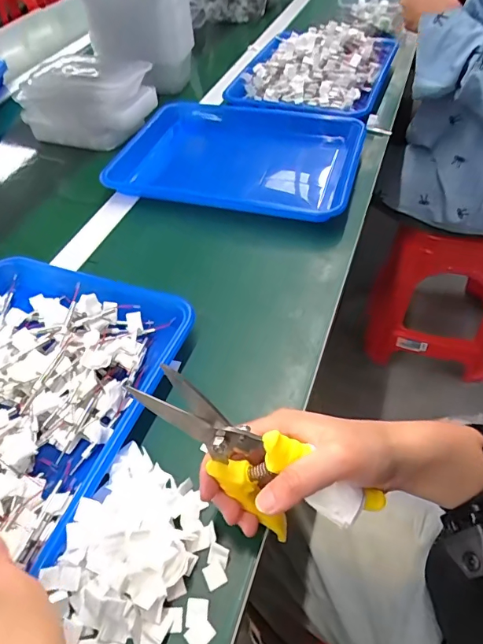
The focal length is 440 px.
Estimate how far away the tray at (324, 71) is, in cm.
78.6
